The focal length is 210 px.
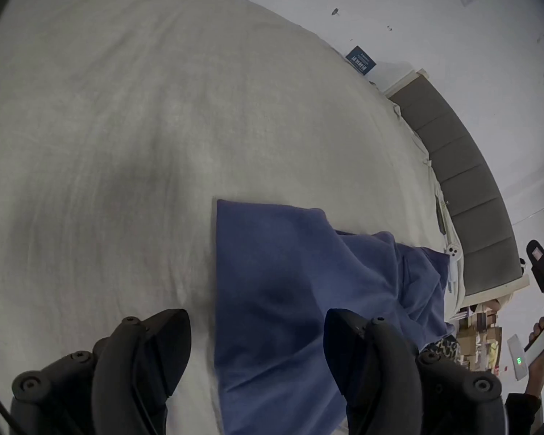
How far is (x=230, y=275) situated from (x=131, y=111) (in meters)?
0.14

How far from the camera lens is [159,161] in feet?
0.38

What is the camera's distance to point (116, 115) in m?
0.10

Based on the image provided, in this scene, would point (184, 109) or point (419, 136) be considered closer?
point (184, 109)

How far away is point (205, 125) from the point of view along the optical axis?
5.79 inches

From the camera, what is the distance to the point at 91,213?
0.269 ft

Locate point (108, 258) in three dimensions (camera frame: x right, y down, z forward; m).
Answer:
(-0.083, 0.021, 0.081)

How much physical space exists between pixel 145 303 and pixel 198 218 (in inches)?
2.32

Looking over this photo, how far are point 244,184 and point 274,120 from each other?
0.10m

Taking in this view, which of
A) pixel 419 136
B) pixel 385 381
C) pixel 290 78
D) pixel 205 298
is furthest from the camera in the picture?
pixel 419 136

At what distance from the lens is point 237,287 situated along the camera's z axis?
124mm

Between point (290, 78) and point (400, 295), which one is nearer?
point (400, 295)

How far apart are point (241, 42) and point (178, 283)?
1.098ft

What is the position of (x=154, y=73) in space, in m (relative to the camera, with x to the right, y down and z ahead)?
(-0.102, -0.130, 0.133)

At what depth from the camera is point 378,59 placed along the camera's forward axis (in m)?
0.83

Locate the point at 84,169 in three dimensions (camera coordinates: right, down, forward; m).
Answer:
(-0.109, -0.029, 0.084)

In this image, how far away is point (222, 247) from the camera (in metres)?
0.12

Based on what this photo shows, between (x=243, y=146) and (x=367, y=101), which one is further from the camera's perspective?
(x=367, y=101)

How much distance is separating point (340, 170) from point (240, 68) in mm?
178

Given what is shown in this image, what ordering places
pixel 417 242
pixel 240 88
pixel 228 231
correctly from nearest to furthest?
pixel 228 231 < pixel 240 88 < pixel 417 242

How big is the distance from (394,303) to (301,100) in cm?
29.6

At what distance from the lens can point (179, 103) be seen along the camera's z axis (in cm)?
13.9

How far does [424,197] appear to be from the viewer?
52.6 centimetres
